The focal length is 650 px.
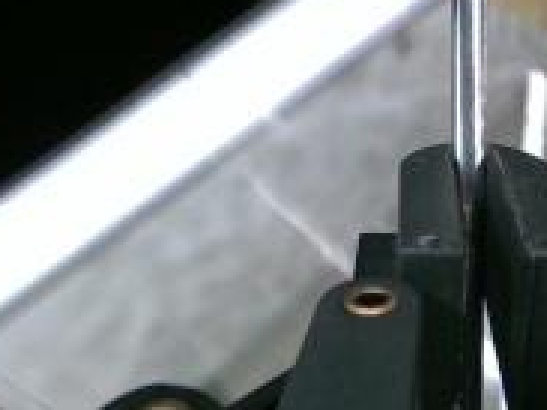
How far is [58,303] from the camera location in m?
0.174

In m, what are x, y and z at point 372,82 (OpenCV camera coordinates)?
(0.031, -0.039, 0.203)

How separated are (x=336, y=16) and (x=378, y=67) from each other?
0.442ft

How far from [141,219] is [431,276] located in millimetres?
115

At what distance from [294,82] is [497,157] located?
21.9cm

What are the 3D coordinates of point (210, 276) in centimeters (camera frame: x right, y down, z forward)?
(-1.7, 2.1, 20.3)

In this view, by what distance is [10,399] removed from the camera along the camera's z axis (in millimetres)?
169

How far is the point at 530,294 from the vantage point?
0.070 m

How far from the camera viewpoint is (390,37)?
0.648 feet

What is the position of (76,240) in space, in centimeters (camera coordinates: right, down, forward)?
(-7.7, 1.4, 28.4)

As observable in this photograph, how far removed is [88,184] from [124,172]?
16 mm

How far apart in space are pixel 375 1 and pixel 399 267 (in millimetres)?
276

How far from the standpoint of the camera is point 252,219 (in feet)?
0.659

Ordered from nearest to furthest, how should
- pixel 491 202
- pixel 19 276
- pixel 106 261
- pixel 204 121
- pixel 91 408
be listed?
pixel 491 202, pixel 106 261, pixel 91 408, pixel 19 276, pixel 204 121

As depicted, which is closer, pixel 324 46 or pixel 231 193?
pixel 231 193

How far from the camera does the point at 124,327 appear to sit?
19.2 cm

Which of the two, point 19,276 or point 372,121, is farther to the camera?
point 19,276

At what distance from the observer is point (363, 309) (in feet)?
0.223

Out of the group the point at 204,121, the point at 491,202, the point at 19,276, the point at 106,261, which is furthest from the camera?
the point at 204,121

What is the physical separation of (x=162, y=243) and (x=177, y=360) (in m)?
0.046

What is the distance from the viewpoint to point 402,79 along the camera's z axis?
210 mm

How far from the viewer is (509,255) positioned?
0.077 m

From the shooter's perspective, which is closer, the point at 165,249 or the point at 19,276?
the point at 165,249
